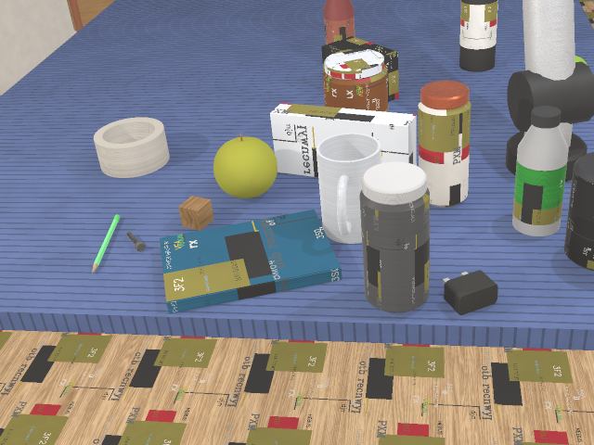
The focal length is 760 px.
Let me know the depth of the book at (246, 260). (Unit: m)
0.85 m
Let me know the depth of the pencil at (106, 243). (Unit: m)
0.93 m
Let me know the depth of the jar at (445, 141). (Unit: m)
0.89 m
